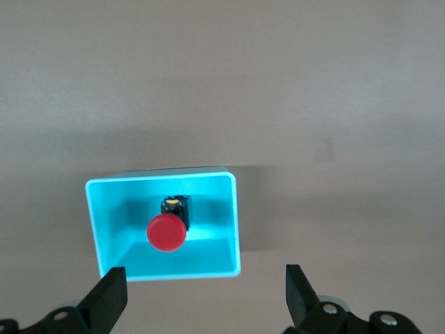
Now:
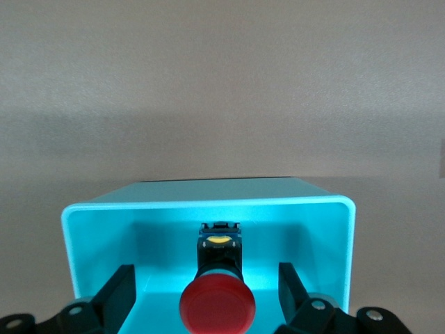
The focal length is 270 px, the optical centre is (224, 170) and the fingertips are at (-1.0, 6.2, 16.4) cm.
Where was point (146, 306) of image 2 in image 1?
[134, 249]
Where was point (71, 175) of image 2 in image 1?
[87, 169]
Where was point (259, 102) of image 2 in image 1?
[198, 121]
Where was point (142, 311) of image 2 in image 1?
[131, 251]
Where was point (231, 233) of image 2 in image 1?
[181, 199]
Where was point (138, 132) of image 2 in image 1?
[126, 141]
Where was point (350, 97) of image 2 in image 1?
[251, 116]
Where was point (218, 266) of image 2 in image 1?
[169, 213]
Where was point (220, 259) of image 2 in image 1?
[172, 211]
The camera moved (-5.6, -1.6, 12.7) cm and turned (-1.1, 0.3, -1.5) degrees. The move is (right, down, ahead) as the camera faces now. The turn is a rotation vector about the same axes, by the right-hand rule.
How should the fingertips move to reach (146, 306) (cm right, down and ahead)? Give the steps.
Same point in image 1: (134, 249)
Lens distortion: small
Without the rotation = (134, 249) rotated by (1.1, -0.3, 1.5) degrees = (131, 241)
Shift in y = 241 − 306 = -65 px
Pixels from centre = 241 − 170 = 71 px
Depth = (focal length × move down − pixels from centre × move ahead) / shift = (270 × (-1.6) − 71 × 12.7) / (-65) = (-432 − 901.7) / (-65) = -1333.7 / (-65) = 20.5 cm
Right of the camera = (x − centre x) × depth / focal length = (146 − 224) × 20.5 / 270 = -5.9 cm
Down from the camera = (y − centre y) × depth / focal length = (306 − 170) × 20.5 / 270 = 10.3 cm
From the fingertips = (right, down, depth) − fingertips = (-5.9, 10.3, 20.5) − (-1.0, 6.2, 16.4) = (-4.9, 4.1, 4.1) cm
Is that point where the fingertips would close? no
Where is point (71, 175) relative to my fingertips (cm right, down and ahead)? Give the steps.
Same point in image 1: (87, 169)
Lens distortion: small, but the shift is too small to rely on once the turn is undone
Depth ≈ 19.9 cm
Right of the camera = (x − centre x) × depth / focal length = (71 − 224) × 19.9 / 270 = -11.3 cm
Down from the camera = (y − centre y) × depth / focal length = (175 − 170) × 19.9 / 270 = 0.4 cm
From the fingertips = (right, down, depth) − fingertips = (-11.3, 0.4, 19.9) − (-1.0, 6.2, 16.4) = (-10.3, -5.8, 3.5) cm
Is that point where the fingertips would close? no
